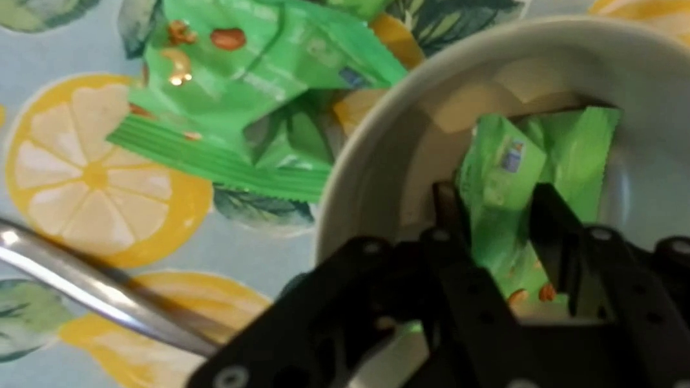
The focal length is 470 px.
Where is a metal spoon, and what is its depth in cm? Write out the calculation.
Pixel: (24, 250)
Edges: (91, 309), (109, 277)
Size in pixels = √((109 - 91)² + (309 - 277)²) = 37 px
Real size ≈ 1.5 cm
Depth = focal length × real size / size in pixels = 470 × 1.5 / 37 = 19.1 cm
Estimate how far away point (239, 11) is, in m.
0.150
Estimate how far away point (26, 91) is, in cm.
17.6
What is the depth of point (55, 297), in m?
0.195
